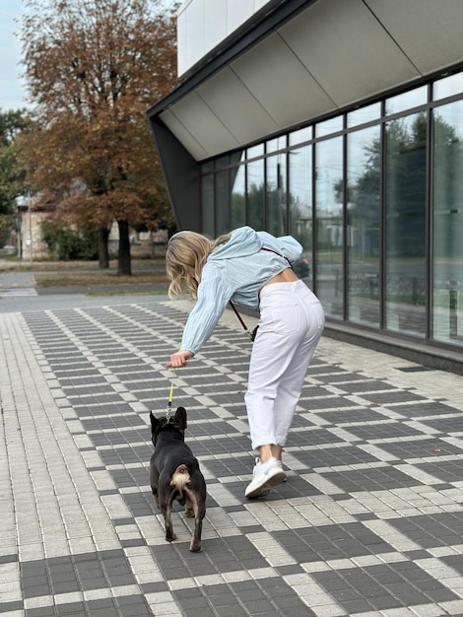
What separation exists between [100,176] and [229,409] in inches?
1087

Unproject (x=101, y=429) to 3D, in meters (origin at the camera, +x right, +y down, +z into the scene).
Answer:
(-1.11, 1.03, 7.92)

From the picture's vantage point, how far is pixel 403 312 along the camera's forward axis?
39.8 ft

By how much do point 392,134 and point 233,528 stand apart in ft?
26.9

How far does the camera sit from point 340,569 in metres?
4.52

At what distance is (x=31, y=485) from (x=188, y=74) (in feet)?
48.6

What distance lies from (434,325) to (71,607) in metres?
7.96

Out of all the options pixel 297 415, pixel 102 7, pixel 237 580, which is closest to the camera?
pixel 237 580

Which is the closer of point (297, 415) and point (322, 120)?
point (297, 415)

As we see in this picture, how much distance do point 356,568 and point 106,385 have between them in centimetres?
605

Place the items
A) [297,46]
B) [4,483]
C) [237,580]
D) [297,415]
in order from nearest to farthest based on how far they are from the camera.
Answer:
[237,580]
[4,483]
[297,415]
[297,46]

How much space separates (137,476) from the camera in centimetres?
631

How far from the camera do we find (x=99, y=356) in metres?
12.7

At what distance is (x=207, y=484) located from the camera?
608cm

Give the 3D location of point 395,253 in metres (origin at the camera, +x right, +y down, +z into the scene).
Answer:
(2.18, -0.73, 12.34)

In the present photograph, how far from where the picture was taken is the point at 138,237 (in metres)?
66.6

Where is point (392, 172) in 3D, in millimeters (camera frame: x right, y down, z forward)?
(2143, -1802, 12352)

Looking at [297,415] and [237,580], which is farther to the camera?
[297,415]

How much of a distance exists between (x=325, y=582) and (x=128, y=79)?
32494 mm

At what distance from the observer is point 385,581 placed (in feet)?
14.3

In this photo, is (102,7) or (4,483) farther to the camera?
(102,7)

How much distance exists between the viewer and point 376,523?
17.1ft

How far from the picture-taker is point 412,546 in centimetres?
482
